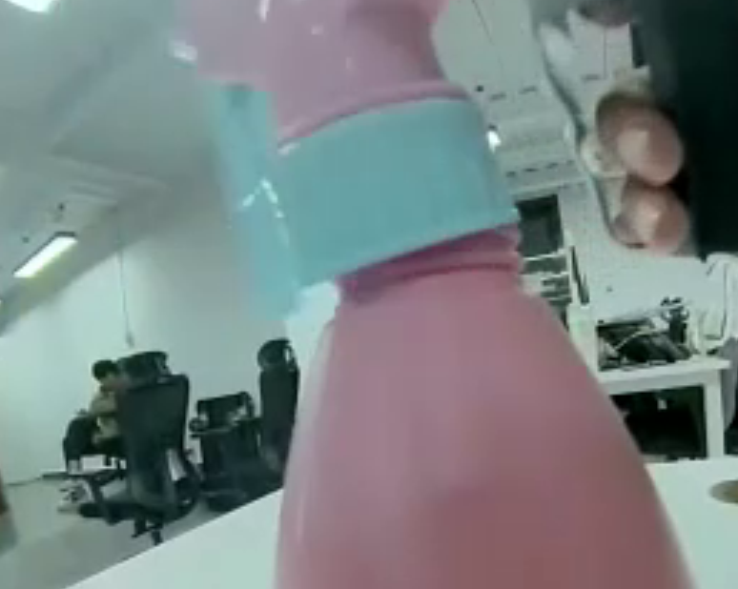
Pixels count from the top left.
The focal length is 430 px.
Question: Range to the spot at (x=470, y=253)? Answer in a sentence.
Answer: The spot at (x=470, y=253) has a depth from the camera of 6.6 cm.

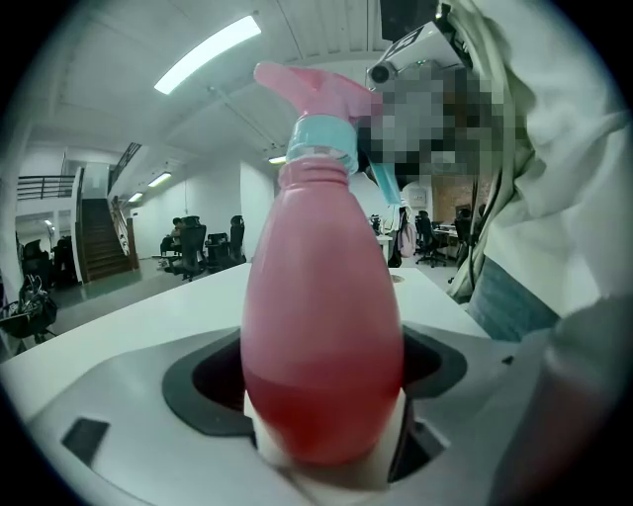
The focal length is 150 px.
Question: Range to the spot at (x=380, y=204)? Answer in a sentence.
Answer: The spot at (x=380, y=204) has a depth from the camera of 383.5 cm.

